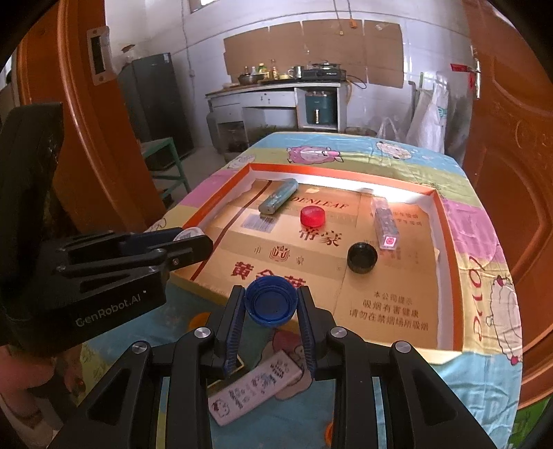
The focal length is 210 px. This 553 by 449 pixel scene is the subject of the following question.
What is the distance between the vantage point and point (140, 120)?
6.086 ft

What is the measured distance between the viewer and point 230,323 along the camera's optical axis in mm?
81

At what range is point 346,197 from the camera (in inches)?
11.36

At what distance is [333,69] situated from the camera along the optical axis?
111.7 cm

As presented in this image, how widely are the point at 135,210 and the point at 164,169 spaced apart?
7.902ft

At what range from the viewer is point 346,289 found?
0.605 feet

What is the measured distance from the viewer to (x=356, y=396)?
0.043 metres

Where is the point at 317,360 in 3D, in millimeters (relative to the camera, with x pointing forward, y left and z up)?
(65, -16, -43)

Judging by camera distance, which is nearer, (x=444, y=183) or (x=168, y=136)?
(x=444, y=183)

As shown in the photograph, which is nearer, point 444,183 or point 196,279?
point 196,279

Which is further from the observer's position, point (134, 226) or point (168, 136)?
point (168, 136)

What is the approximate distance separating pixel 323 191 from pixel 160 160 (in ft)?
8.486

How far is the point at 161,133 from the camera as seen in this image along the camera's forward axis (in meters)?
2.121

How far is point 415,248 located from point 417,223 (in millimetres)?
48

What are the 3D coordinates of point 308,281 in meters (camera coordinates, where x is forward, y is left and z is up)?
(0.198, -0.034, -0.043)

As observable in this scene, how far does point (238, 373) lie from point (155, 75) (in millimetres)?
2855

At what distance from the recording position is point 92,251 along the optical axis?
0.113 metres
